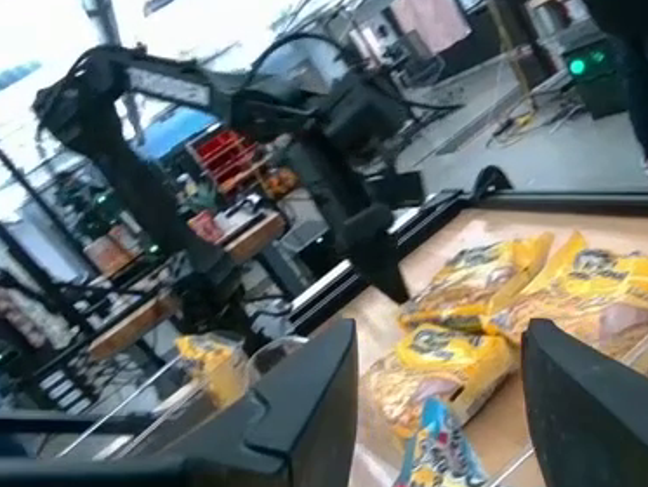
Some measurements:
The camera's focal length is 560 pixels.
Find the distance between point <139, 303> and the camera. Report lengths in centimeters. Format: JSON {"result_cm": 229.1}
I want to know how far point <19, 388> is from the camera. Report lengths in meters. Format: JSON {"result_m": 2.209}
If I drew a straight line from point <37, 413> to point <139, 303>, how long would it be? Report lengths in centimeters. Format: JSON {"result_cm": 161.8}
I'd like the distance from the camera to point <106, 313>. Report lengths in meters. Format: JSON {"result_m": 2.576}
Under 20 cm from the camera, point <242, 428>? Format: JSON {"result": true}
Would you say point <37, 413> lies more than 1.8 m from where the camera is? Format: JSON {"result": false}
